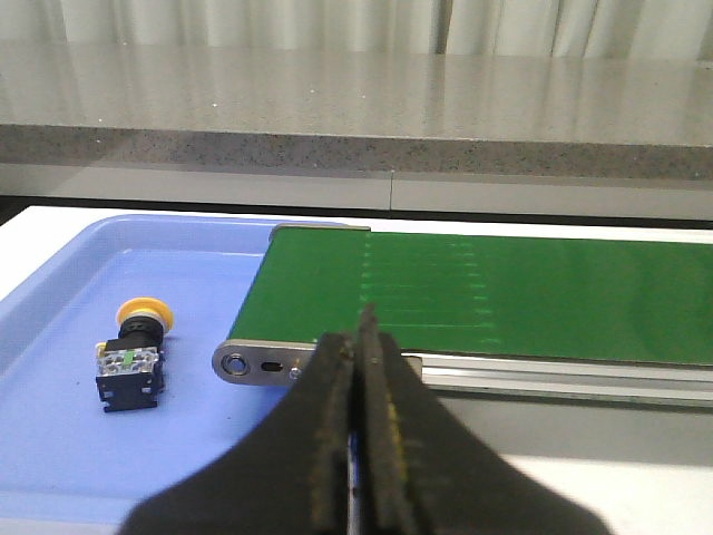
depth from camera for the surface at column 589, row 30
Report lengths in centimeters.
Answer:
Roughly 108.6 cm from the viewpoint.
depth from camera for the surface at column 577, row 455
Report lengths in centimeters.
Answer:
Roughly 32.9 cm from the viewpoint.
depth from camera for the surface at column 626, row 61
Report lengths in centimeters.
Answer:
Roughly 105.3 cm from the viewpoint.
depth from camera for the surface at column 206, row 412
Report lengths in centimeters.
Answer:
Roughly 34.8 cm from the viewpoint.
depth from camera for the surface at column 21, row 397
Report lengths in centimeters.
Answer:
Roughly 35.4 cm from the viewpoint.
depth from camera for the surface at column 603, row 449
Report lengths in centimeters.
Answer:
Roughly 33.3 cm from the viewpoint.
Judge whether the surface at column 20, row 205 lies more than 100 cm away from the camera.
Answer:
no
